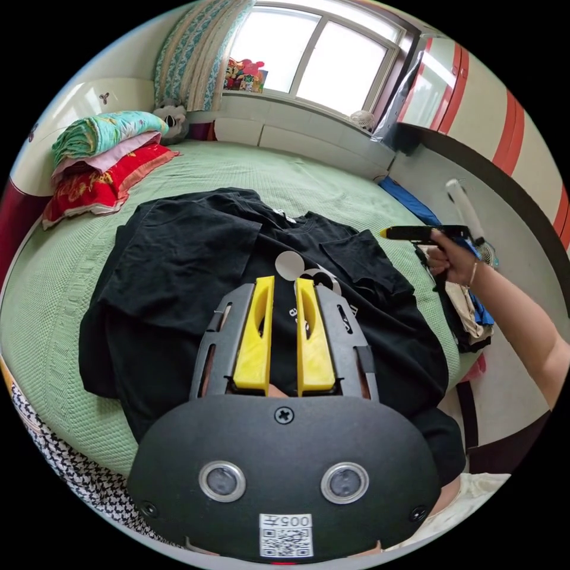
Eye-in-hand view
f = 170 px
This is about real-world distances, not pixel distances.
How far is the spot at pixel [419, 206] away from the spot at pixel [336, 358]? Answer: approx 176.0 centimetres
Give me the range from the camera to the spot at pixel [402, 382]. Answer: 24.0 centimetres.
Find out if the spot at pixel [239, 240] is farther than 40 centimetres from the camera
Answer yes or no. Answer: No
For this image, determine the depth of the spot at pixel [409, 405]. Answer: I'd say 21.6 centimetres.
